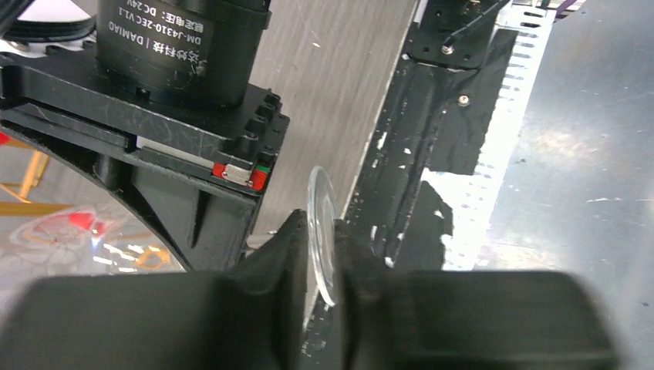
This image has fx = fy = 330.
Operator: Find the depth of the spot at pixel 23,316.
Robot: 3.2 cm
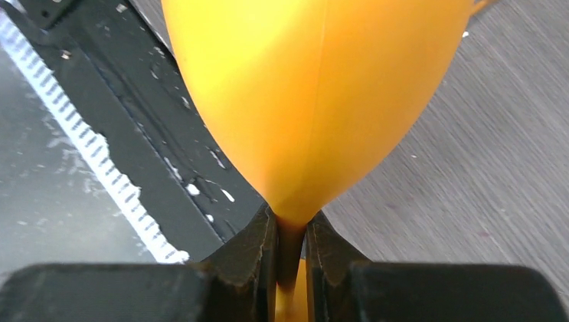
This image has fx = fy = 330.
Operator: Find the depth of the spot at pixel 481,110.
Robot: 24.1 cm
